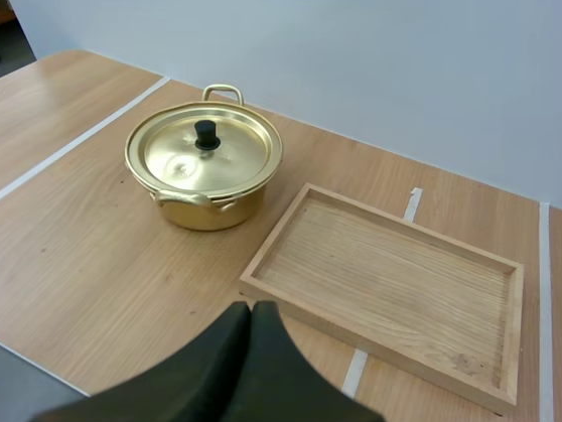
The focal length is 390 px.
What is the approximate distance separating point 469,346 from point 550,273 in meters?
0.16

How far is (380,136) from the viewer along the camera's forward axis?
56.0 centimetres

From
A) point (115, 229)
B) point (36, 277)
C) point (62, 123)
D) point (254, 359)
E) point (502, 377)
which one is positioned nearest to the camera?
point (254, 359)

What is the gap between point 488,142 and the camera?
0.49m

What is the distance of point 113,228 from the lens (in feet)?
1.45

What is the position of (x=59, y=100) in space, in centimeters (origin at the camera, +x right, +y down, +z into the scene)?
(-33.6, -16.9, 60.5)

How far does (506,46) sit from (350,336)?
13.84 inches

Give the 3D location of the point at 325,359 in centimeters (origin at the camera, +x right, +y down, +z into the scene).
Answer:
(4.1, 13.4, 35.1)

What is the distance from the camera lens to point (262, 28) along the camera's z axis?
1.749 feet

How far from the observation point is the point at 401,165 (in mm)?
546

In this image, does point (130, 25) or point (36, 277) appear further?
point (130, 25)

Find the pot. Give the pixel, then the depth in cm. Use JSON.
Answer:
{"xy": [201, 158], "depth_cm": 41.7}

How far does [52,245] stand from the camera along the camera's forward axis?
1.386ft

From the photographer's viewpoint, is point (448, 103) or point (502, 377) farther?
point (448, 103)

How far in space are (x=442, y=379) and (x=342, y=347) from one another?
0.09 metres

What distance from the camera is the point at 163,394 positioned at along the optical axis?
61 mm

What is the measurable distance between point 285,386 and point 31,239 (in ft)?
1.47

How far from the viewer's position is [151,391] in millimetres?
62
